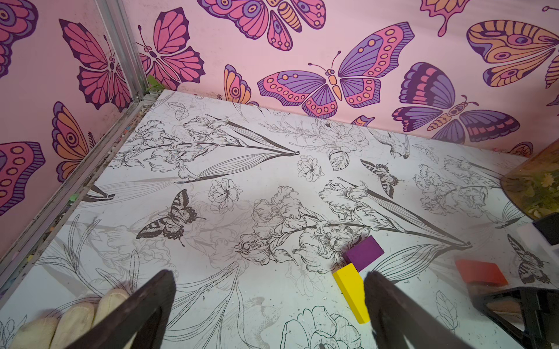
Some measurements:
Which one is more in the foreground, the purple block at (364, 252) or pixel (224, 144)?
The purple block at (364, 252).
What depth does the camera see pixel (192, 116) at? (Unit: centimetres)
43.8 centimetres.
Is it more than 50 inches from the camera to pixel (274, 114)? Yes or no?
No.
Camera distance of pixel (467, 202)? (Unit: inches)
16.2 inches.
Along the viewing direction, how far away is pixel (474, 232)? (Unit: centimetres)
36.7 centimetres.
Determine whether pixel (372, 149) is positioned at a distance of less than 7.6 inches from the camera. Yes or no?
No.
